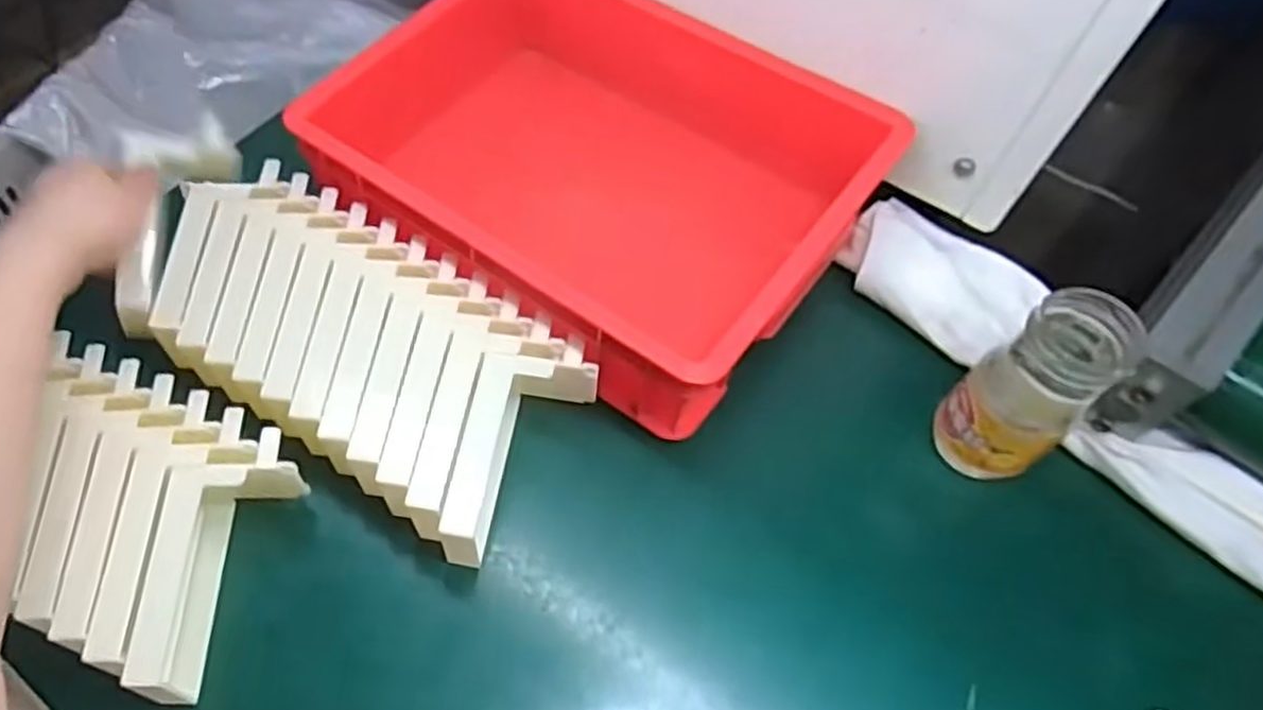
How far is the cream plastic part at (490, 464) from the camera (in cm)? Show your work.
Edge pixels: (537, 360), (477, 567)
Real size ≈ 13.0 cm
Size in pixels = √((537 - 477)² + (567 - 360)²) = 216 px
Focal length ≈ 810 px
Depth = focal length · real size / size in pixels = 810 · 13.0 / 216 = 48.8 cm
